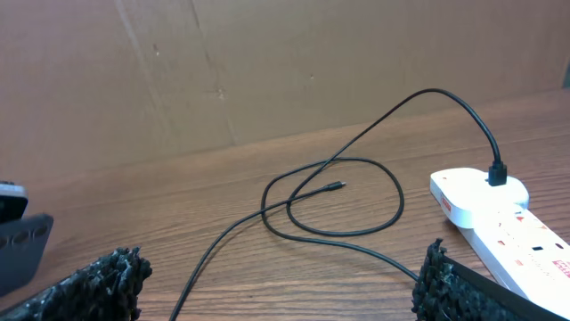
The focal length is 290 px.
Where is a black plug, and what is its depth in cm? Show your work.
Position in the image: (497, 169)
Endpoints: (497, 162), (497, 185)
Apparent size = 185 - 162 = 23 px
Physical size ~ 2.2 cm
Distance from the camera = focal length * physical size / apparent size = 290 * 2.2 / 23 = 27.7 cm
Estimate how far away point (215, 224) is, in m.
0.410
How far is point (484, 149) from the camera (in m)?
0.426
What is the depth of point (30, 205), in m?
0.600
